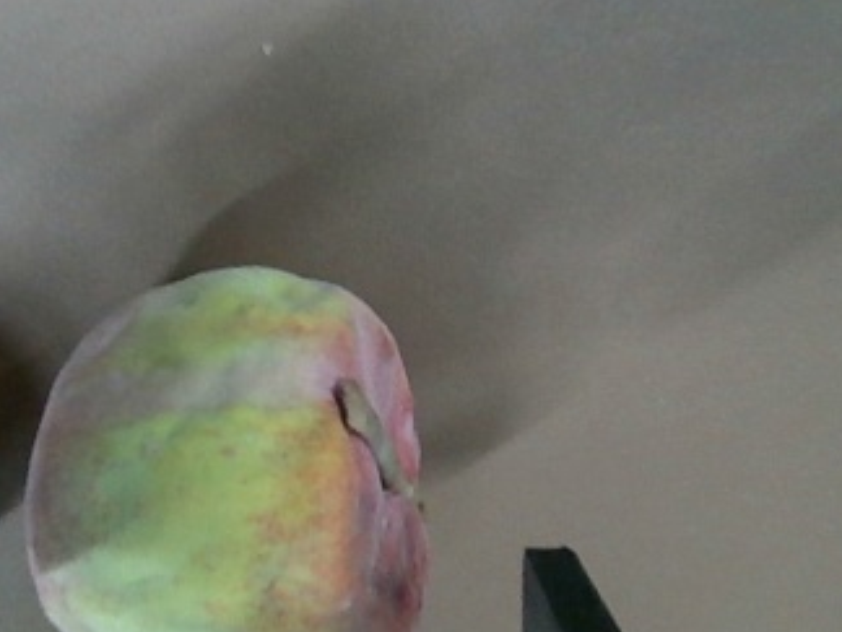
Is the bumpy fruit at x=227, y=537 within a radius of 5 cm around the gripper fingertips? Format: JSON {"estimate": true}
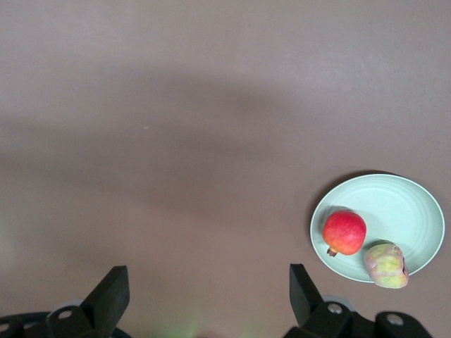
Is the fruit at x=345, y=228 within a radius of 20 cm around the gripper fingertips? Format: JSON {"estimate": false}
